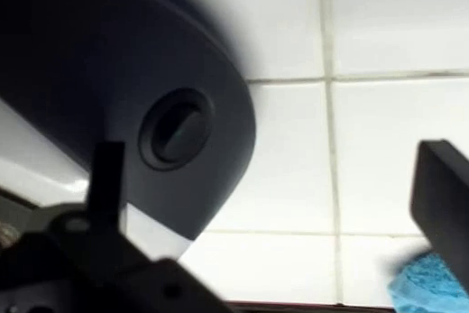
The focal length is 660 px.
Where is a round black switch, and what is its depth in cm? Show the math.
Pixel: (176, 130)
Edges: (144, 161), (207, 98)
Size in the image = √((207 − 144)² + (161 − 98)²) = 89 px
True size ≈ 2.5 cm
Distance from the camera = focal length × true size / size in the image = 660 × 2.5 / 89 = 18.5 cm
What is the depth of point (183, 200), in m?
0.19
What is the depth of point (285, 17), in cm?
18.3
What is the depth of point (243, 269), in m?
0.34
